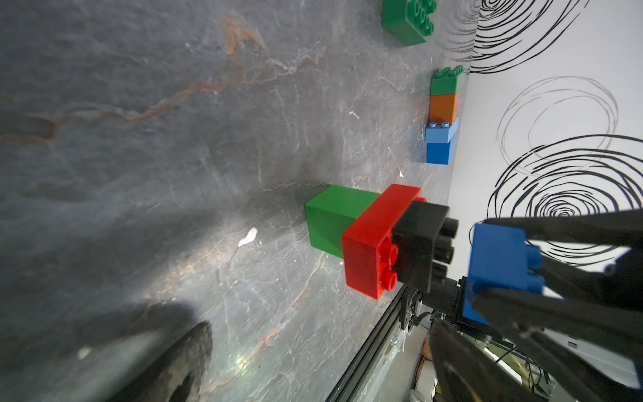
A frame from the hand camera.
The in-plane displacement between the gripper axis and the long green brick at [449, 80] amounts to 7 inches to the right and 4 inches up.
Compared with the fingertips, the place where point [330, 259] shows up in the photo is higher.
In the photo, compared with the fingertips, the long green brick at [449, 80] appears higher.
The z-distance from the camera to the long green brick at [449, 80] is 12 inches.
